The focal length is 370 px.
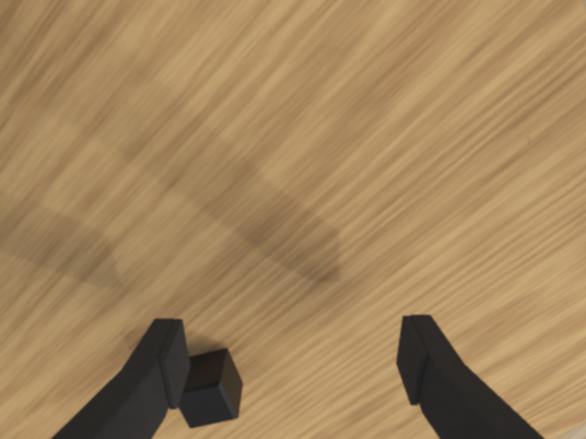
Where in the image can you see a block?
[211, 390]

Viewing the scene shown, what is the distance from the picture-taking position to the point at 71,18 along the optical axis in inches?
4.20

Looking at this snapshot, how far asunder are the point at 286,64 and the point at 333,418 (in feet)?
0.485

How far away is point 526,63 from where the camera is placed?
0.372 feet

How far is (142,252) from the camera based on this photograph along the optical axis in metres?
0.134

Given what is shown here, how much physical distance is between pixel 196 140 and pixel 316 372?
0.105 metres

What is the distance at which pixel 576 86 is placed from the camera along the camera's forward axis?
0.381ft

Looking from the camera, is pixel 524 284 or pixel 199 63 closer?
pixel 199 63

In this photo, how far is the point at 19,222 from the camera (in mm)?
129

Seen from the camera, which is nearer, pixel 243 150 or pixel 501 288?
pixel 243 150

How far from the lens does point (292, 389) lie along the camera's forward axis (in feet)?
0.524

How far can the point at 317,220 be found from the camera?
13.1 cm

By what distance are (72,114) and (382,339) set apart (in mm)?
136

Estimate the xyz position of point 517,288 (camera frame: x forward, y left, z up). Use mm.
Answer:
(143, -86, -27)

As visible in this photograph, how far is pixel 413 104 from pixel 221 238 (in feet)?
0.253

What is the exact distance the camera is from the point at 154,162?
4.81 inches

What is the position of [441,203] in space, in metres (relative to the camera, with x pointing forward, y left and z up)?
(0.129, -0.051, 0.005)
